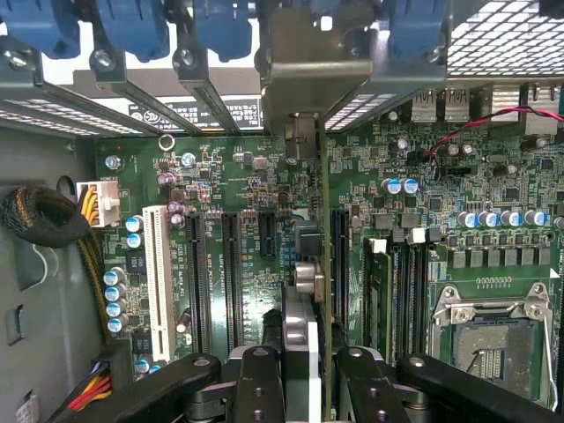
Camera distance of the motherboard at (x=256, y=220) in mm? 199
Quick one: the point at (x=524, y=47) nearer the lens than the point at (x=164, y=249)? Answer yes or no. Yes
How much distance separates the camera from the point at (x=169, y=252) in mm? 197
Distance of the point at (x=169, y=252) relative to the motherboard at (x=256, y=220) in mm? 52
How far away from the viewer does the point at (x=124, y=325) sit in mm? 199
